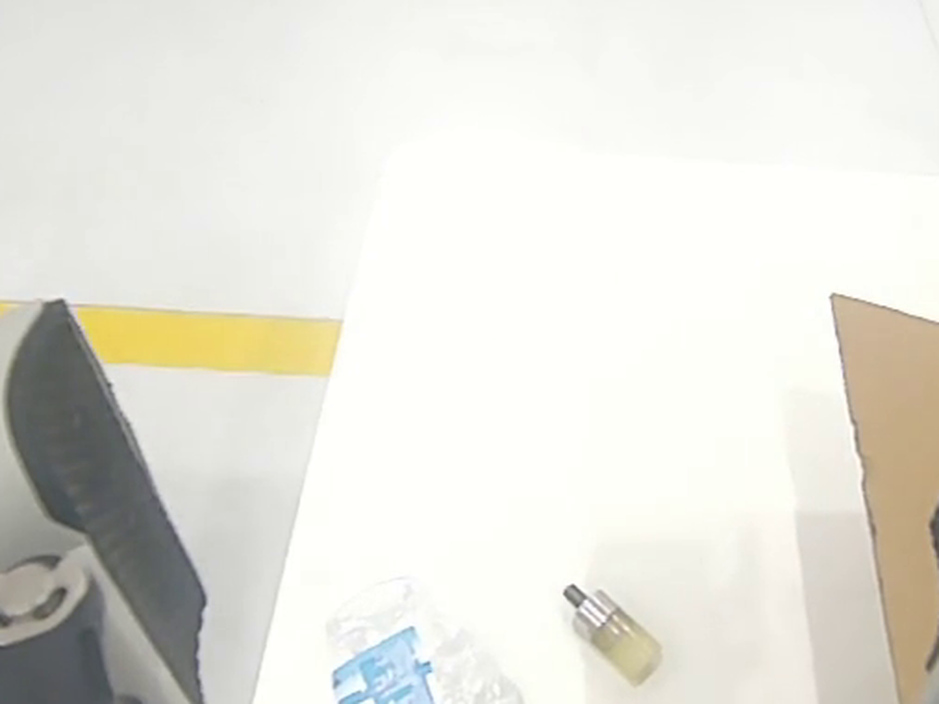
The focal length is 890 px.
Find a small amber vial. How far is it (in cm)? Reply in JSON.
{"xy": [604, 623], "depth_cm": 48.6}
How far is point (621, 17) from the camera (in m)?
1.852
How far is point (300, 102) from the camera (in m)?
1.643
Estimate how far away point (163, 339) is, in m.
1.316
